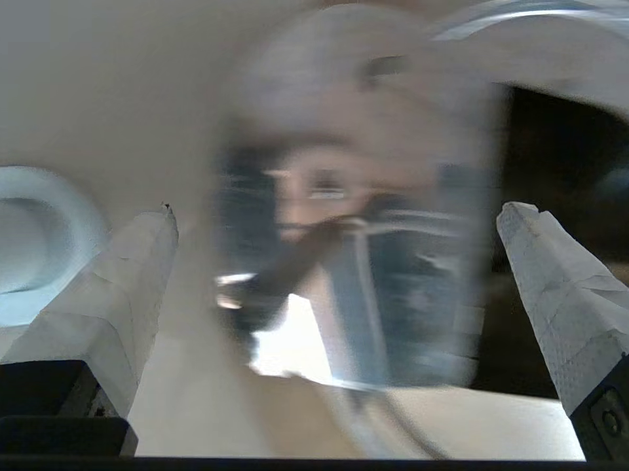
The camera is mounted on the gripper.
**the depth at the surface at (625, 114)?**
20.7 cm

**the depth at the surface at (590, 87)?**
20.6 cm

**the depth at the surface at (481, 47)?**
20.1 cm

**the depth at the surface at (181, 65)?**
18.6 cm

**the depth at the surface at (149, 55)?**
18.4 cm

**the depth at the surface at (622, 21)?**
20.6 cm

